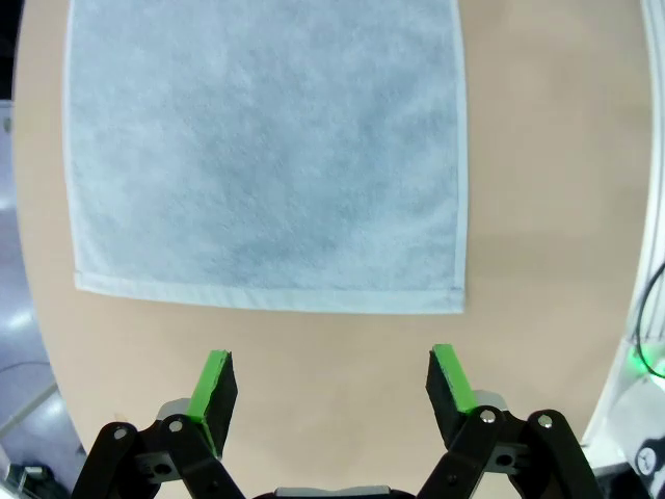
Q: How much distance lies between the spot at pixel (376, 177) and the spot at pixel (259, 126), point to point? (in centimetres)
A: Somewhere around 9.0 centimetres.
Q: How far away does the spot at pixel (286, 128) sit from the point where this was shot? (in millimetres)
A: 249 millimetres or so.
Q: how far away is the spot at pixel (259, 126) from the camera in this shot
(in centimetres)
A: Estimated at 25.1 centimetres.
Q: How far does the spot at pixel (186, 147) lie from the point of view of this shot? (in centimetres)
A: About 26.2 centimetres.
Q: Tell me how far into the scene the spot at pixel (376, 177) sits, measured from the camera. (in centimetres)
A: Close to 25.0 centimetres.
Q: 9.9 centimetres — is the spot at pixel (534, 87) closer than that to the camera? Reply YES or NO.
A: NO
